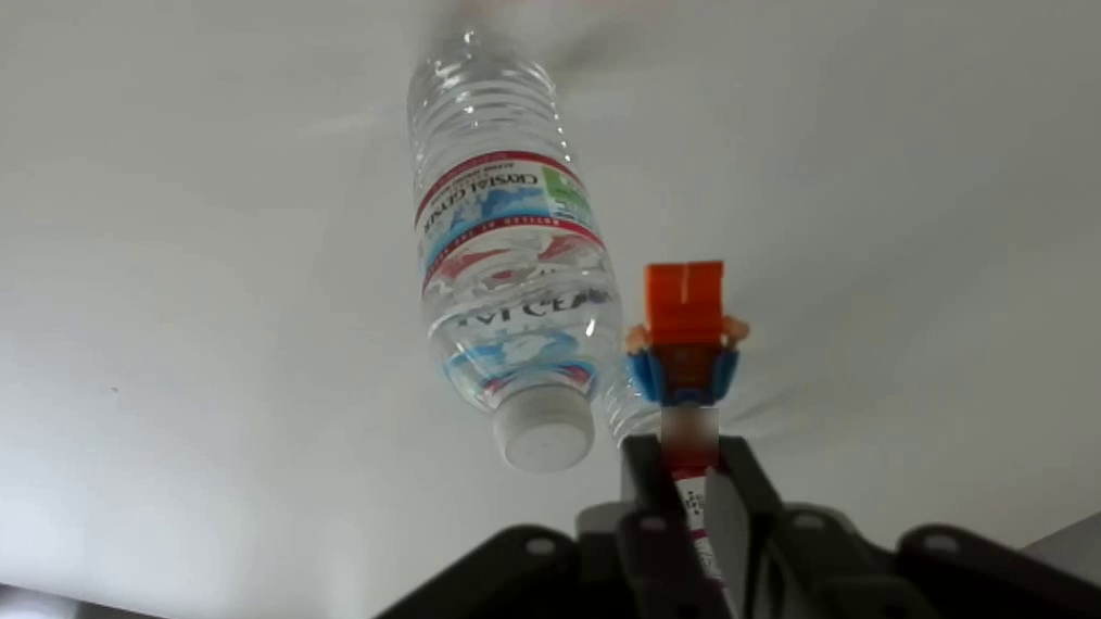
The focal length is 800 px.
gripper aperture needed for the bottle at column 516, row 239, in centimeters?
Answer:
I'd say 5.8 centimeters.
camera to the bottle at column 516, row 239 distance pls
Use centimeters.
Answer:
The depth is 24.0 centimeters.
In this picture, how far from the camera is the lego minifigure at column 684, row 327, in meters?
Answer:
The depth is 0.163 meters.
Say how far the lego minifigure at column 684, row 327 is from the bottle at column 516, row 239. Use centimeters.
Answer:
~9.2 centimeters
